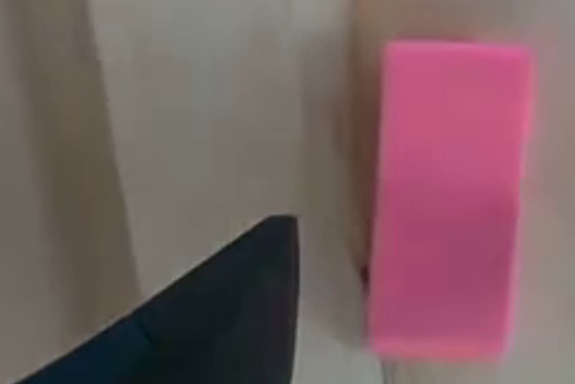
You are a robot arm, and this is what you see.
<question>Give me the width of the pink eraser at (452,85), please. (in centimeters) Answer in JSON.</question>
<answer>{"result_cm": 2.0}</answer>
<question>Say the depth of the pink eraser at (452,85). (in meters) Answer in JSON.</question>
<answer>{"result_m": 0.108}</answer>
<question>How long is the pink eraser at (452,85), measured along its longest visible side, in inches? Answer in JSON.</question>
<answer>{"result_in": 1.8}</answer>
